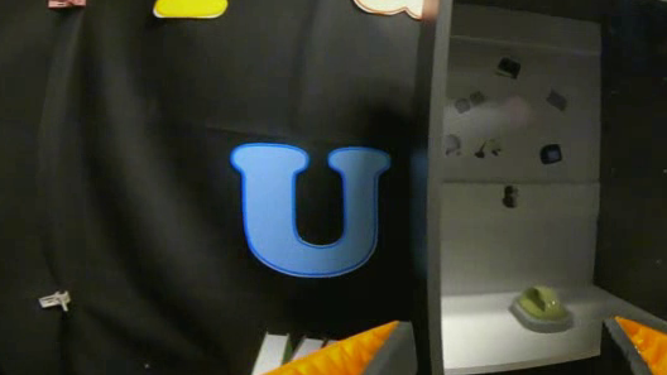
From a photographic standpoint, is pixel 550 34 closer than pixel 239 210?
Yes

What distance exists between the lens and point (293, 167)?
82.9 centimetres

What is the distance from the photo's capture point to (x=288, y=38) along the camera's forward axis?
0.81m

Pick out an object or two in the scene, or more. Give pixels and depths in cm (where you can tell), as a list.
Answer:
- dark-framed cabinet (441, 177)
- white shelf (490, 342): 50.9 cm

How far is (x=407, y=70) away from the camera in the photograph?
0.82 meters

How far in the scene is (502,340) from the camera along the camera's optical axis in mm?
510

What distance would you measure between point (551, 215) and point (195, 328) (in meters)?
0.82

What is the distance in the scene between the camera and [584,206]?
0.68 meters

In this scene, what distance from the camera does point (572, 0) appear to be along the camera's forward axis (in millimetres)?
500

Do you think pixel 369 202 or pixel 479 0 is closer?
pixel 479 0

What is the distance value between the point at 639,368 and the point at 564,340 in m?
0.49

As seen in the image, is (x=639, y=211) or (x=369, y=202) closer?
(x=639, y=211)

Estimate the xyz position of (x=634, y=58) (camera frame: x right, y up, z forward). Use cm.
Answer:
(49.9, 25.0, 51.0)

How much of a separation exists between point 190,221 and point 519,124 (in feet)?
2.30

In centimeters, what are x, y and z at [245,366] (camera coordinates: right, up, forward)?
(-24.9, -46.2, 85.4)

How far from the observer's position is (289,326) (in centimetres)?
85.5

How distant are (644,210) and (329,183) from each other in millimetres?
600

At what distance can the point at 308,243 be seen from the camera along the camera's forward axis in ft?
2.76
